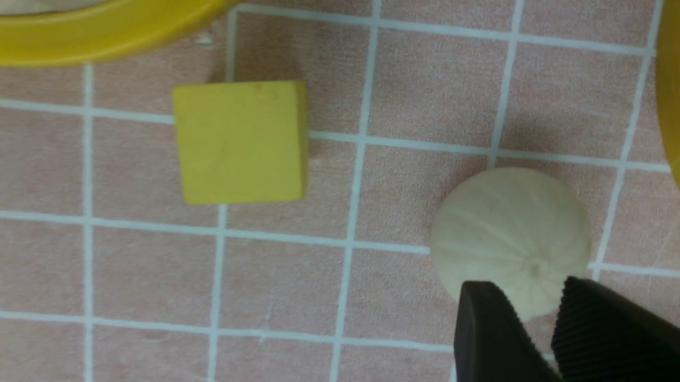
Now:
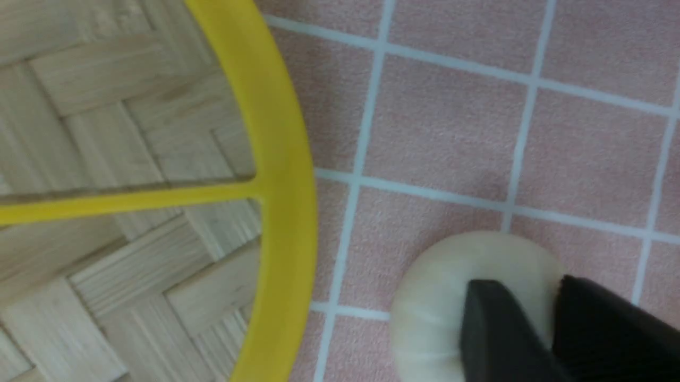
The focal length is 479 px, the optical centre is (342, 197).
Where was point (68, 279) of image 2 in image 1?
out of view
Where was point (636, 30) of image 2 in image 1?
out of view
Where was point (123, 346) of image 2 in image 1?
out of view
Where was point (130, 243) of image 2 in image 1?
out of view
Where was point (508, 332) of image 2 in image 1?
on the gripper
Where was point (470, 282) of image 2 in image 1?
on the gripper
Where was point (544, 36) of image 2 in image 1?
out of view
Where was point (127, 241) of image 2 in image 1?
out of view
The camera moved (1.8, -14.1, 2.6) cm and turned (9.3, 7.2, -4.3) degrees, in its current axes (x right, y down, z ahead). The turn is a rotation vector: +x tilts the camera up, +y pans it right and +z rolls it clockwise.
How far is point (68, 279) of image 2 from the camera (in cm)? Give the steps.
Same point in image 1: out of view, so can't triangulate
Depth by eye ≈ 10.6 cm
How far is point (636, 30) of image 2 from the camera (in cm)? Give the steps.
Same point in image 1: out of view, so can't triangulate
Depth by eye ≈ 14.4 cm
